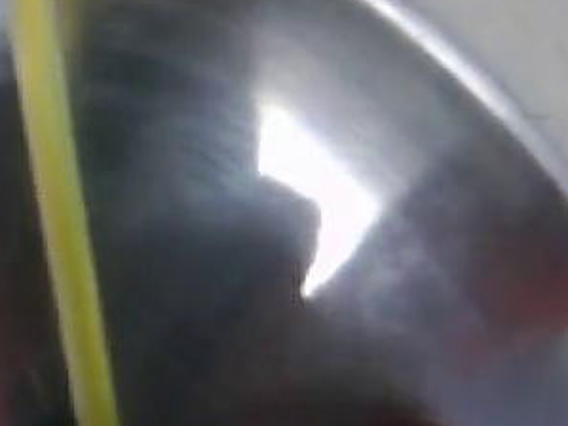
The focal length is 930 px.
the spot at pixel (198, 63) depth (centimeters) = 11
3D dist the spot at pixel (553, 326) to the spot at pixel (405, 128) (centimeters) = 3
camera-to-spot at pixel (265, 219) distance (centimeters) = 12
the spot at pixel (386, 331) depth (from camera) (centimeters) = 12
viewer distance to the spot at pixel (19, 124) (centimeters) = 11
depth reading for the spot at pixel (553, 326) (centimeters) = 12
measured depth of the spot at pixel (405, 128) (centimeters) = 12
the spot at pixel (342, 301) distance from lens (centimeters) = 12
